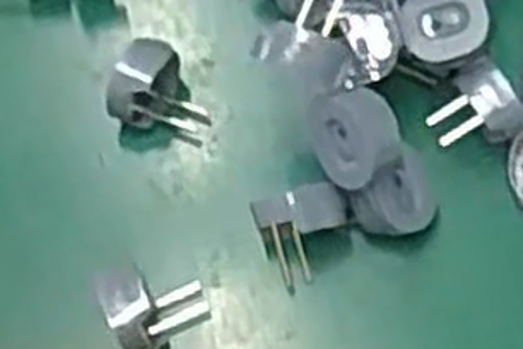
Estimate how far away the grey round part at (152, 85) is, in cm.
40.5
